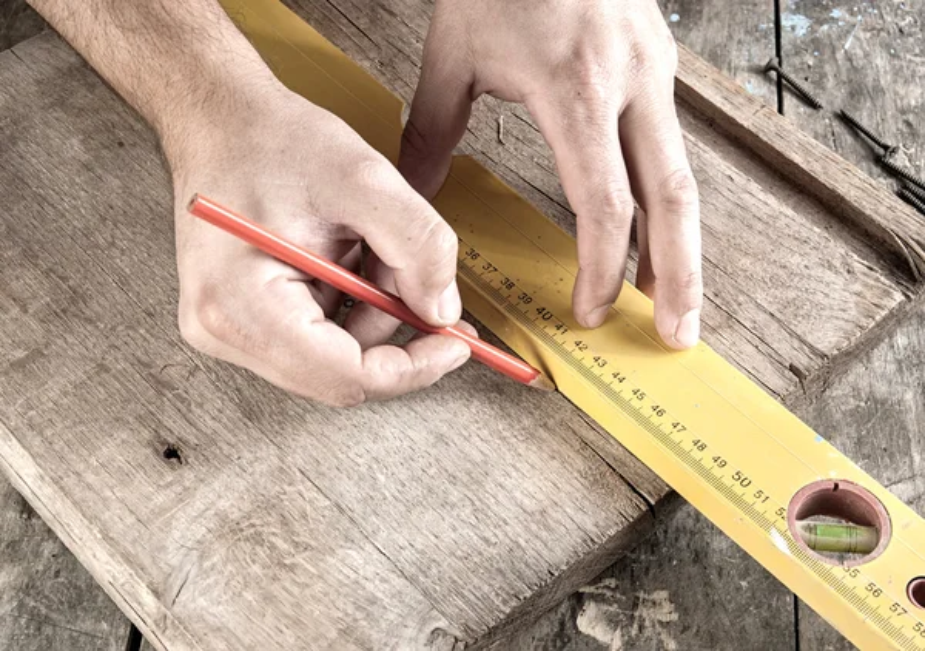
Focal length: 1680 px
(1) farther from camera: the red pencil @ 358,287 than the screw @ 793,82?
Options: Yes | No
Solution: No
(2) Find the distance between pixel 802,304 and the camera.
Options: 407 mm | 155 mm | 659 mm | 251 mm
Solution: 659 mm
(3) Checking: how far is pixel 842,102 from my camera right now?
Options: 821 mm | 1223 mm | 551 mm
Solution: 821 mm
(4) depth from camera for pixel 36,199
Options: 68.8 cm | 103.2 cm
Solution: 68.8 cm
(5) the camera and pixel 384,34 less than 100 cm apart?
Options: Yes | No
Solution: Yes
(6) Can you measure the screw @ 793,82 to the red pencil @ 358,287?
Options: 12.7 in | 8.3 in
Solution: 12.7 in
